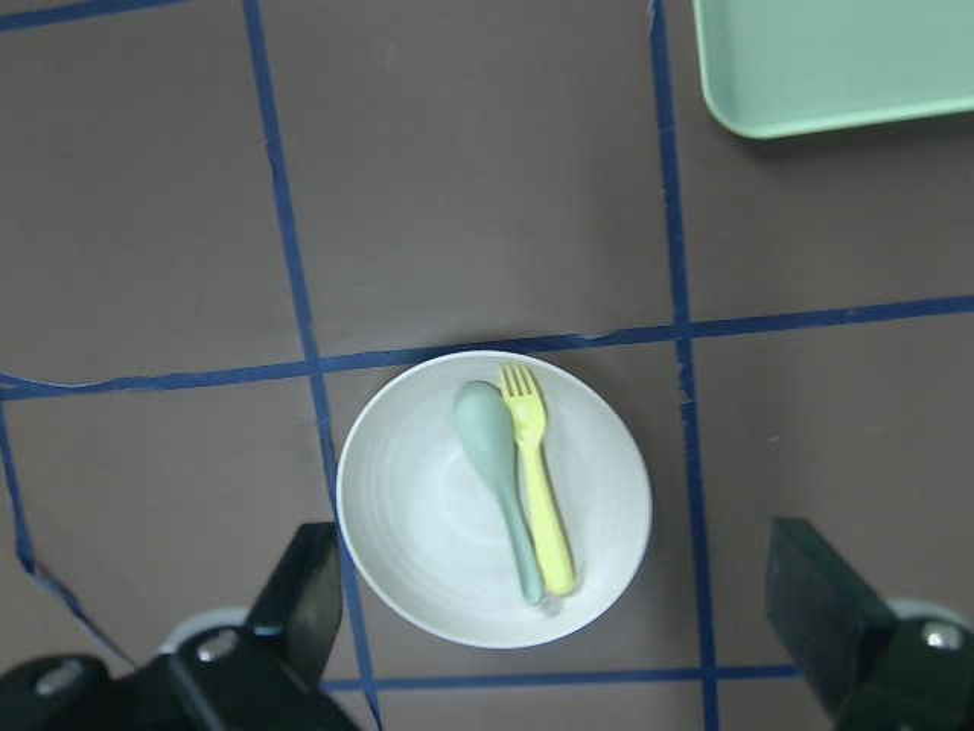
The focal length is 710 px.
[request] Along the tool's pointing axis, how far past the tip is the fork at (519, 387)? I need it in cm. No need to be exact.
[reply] 29
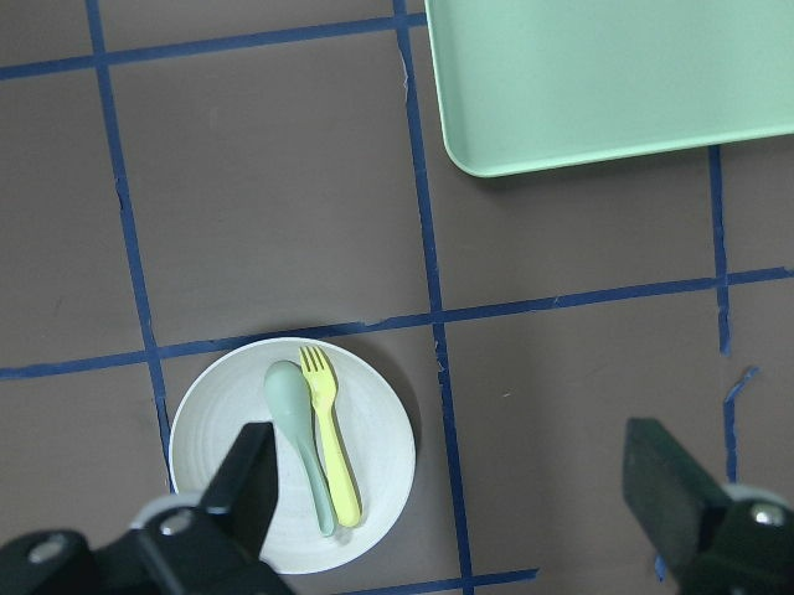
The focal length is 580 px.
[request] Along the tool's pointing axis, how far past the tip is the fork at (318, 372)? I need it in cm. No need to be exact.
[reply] 31
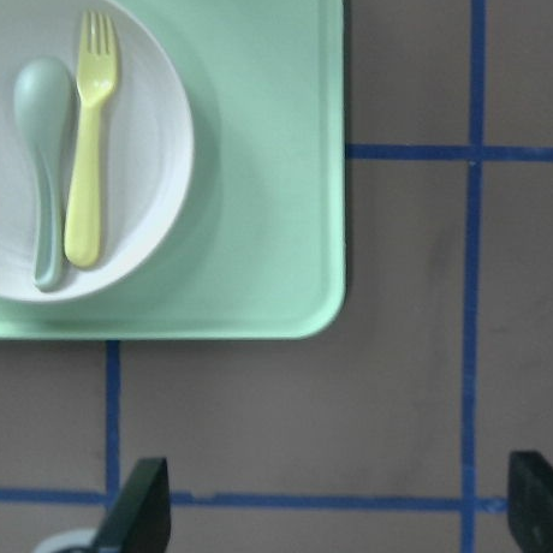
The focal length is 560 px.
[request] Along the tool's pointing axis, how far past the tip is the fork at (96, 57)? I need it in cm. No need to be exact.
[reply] 22
